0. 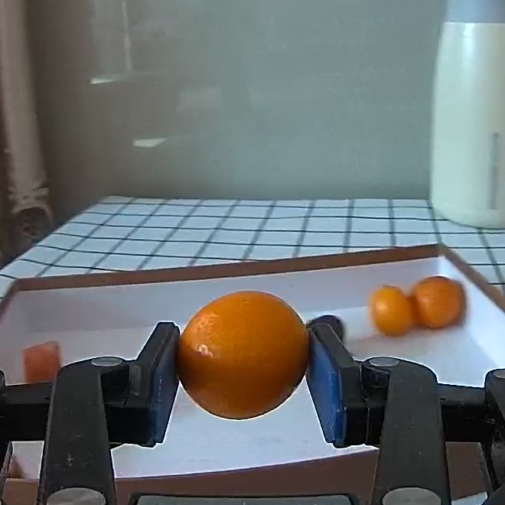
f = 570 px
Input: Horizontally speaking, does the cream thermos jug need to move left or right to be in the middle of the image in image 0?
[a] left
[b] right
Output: a
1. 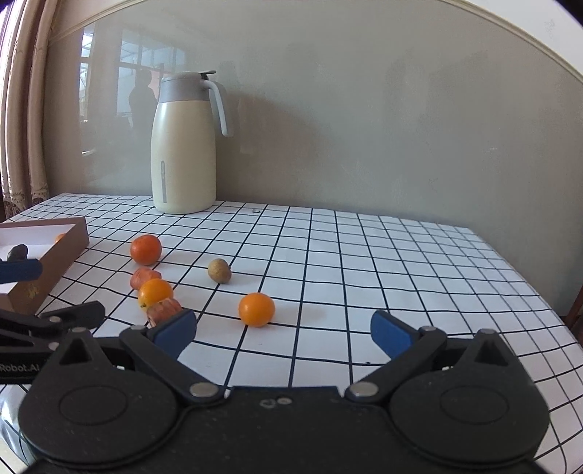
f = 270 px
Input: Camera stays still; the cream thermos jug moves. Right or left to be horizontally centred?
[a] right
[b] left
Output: a
